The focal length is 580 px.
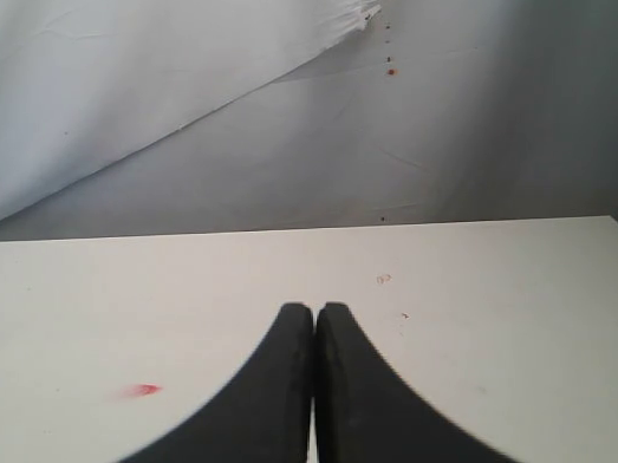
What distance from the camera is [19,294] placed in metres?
0.597

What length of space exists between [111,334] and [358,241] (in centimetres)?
28.7

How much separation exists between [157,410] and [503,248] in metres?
0.402

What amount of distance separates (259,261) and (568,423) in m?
0.339

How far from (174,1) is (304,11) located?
0.606 feet

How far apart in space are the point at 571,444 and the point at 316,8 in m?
0.657

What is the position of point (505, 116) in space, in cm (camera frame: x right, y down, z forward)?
(30.8, -18.1, 91.5)

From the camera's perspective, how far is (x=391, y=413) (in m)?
0.075

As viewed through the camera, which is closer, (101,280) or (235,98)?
(101,280)

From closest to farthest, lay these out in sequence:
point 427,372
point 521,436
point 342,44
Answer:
point 521,436 < point 427,372 < point 342,44

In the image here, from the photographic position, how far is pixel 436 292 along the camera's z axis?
22.44 inches

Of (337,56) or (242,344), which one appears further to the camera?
(337,56)

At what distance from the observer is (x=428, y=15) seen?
0.848 m

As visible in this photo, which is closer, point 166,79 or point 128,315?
point 128,315

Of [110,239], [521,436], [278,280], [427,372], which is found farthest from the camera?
[110,239]

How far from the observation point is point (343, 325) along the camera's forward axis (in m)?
0.105

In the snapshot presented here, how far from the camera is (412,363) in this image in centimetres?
47.6

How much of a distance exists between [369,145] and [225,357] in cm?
53.1

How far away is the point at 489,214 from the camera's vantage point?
98.7 cm

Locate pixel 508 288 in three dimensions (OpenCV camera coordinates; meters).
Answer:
(0.194, 0.055, 0.570)

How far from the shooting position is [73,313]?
563 millimetres

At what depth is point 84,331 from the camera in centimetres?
53.6

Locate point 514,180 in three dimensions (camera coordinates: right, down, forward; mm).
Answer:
(338, -85, 962)
